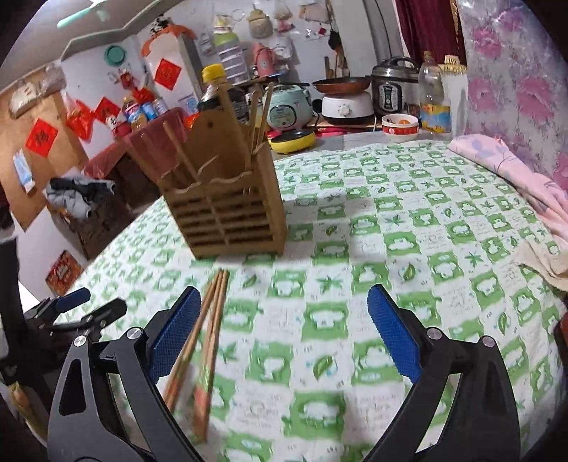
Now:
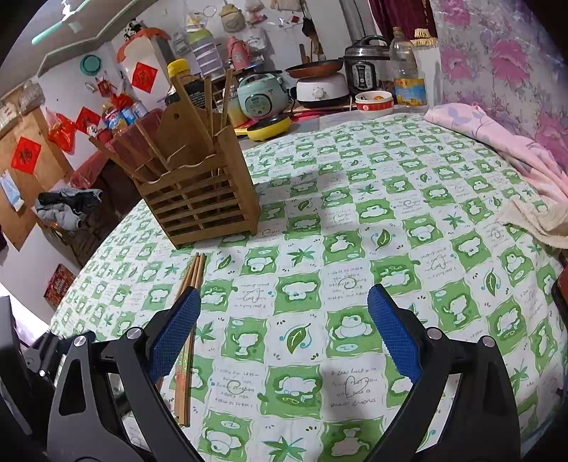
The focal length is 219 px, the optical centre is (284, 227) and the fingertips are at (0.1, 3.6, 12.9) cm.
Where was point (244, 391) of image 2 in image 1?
[267, 413]
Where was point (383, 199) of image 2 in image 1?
[410, 232]
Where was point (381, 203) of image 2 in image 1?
[407, 236]
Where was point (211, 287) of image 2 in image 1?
[235, 306]
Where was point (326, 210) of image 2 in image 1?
[354, 238]
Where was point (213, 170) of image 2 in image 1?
[245, 187]
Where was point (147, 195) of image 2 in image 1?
[172, 203]
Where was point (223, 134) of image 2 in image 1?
[261, 151]
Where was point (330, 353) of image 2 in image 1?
[355, 381]
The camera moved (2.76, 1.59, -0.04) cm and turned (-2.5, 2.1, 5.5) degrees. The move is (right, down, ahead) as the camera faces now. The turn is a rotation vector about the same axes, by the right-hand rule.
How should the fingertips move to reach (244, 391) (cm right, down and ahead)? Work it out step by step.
Match in image 1: (267, 413)
Lens distortion: too large to triangulate
Estimated depth ≈ 13.4 cm
Right of the camera ≈ -3.2 cm
Down from the camera ≈ 12.9 cm
From the fingertips = (right, down, depth) - fingertips = (-3.2, 12.9, 13.4) - (0.1, 3.6, 12.9) = (-3.3, 9.3, 0.5) cm
Is that point where the fingertips would close? no
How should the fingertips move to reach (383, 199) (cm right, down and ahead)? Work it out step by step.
Match in image 1: (410, 232)
Lens distortion: too large to triangulate
Estimated depth ≈ 25.8 cm
Right of the camera ≈ 12.7 cm
Down from the camera ≈ -3.5 cm
From the fingertips = (right, down, depth) - fingertips = (12.7, -3.5, 25.8) - (0.1, 3.6, 12.9) = (12.6, -7.1, 12.9) cm
Is that point where the fingertips would close? no
